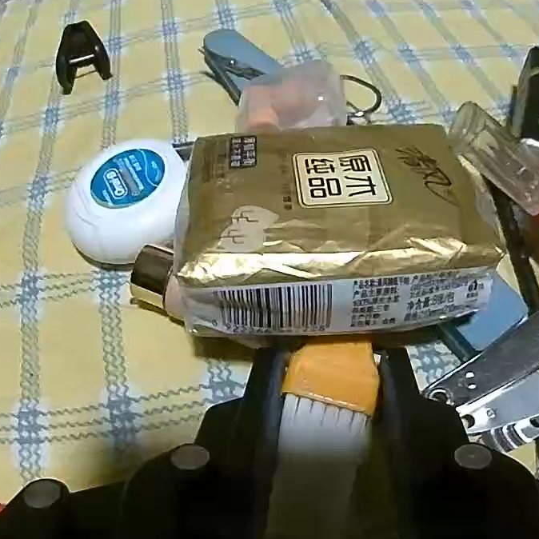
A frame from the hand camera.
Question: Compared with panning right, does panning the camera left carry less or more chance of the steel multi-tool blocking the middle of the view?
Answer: less

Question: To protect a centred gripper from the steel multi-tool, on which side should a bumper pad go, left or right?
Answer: right

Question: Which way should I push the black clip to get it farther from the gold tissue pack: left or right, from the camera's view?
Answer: left

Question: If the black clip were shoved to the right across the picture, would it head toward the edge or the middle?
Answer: the middle

